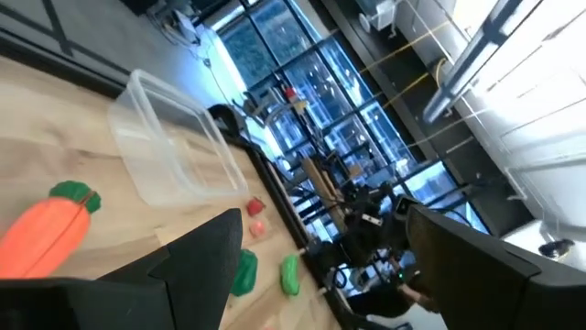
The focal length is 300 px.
camera depth of the orange toy carrot at [48, 232]:
18.9cm.
required lateral move for the orange toy carrot at [48, 232]:
Left.
wrist cam up-down from the gripper's centerline to the orange toy carrot at [48, 232]:
4.8cm down.
